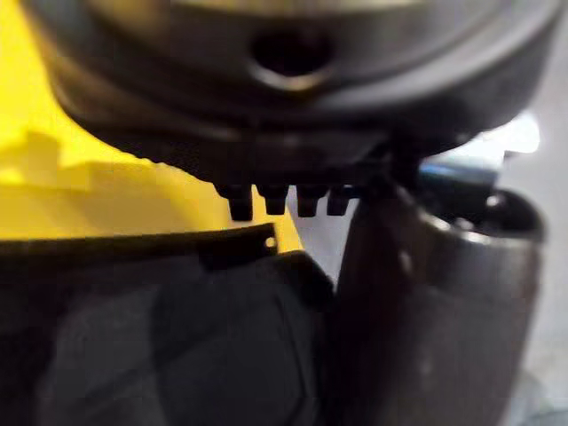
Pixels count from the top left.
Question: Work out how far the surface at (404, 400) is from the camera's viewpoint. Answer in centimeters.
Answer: About 8.7 centimeters from the camera.

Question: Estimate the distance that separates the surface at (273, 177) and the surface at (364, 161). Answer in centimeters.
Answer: I'd say 2.5 centimeters.

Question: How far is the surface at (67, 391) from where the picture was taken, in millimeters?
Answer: The surface at (67, 391) sits about 74 millimeters away.

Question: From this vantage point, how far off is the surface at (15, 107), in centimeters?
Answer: Around 10.8 centimeters.

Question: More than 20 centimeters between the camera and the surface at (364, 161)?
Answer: No

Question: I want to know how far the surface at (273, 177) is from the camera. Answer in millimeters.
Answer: That's 74 millimeters.

